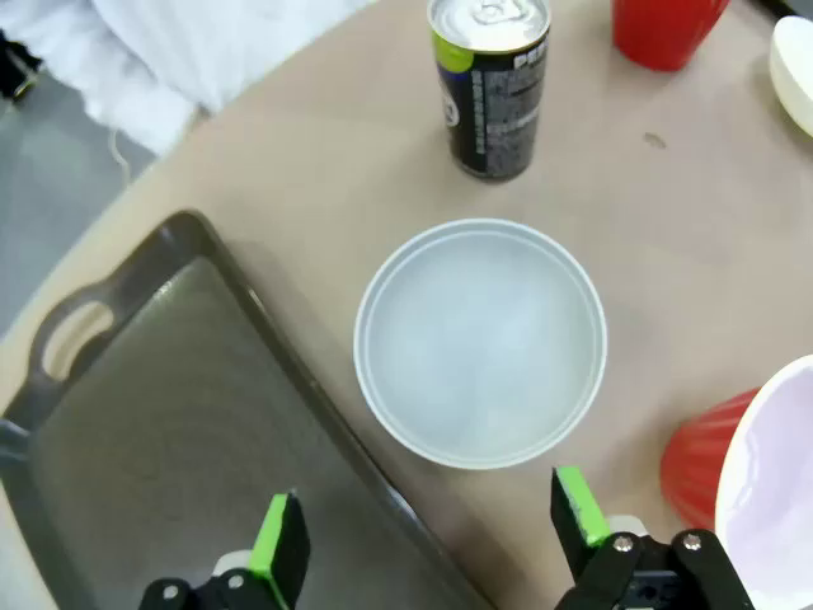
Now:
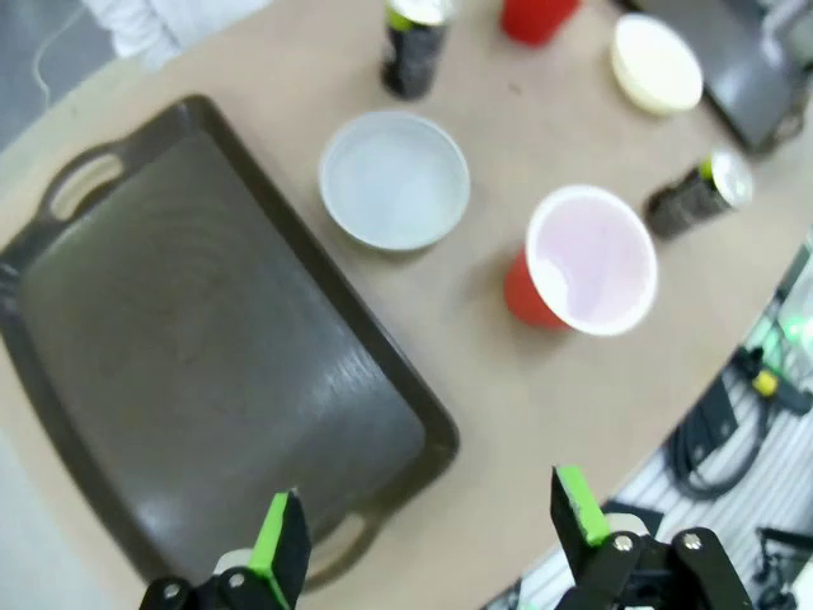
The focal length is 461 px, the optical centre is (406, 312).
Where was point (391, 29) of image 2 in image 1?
[444, 72]
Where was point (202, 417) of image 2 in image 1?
out of view
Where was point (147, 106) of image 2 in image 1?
[141, 225]
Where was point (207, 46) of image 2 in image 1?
[209, 132]
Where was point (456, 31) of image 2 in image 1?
[553, 63]
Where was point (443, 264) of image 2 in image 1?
[570, 455]
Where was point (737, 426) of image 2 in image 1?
out of view
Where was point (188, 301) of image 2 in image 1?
[203, 508]
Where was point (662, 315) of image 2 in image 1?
out of view
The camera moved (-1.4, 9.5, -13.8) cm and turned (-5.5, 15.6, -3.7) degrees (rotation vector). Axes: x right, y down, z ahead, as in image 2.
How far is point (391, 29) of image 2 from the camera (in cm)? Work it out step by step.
Match in image 1: (444, 72)
Lens distortion: too large to triangulate
Depth: about 30.9 cm
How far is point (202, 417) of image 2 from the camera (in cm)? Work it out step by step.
Match in image 1: out of view, so can't triangulate
Depth: about 33.6 cm
